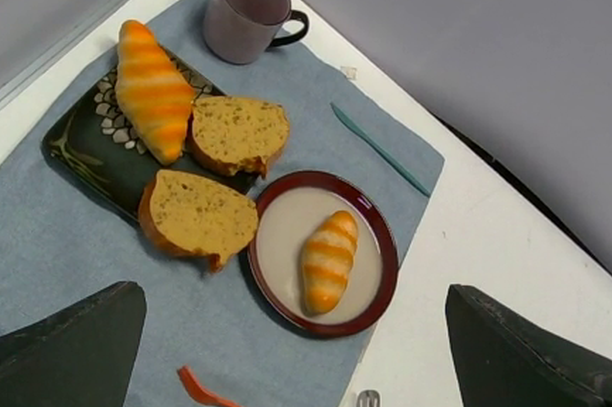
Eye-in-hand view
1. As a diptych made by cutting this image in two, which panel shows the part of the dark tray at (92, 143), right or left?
Left
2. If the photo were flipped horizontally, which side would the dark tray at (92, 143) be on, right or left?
Right
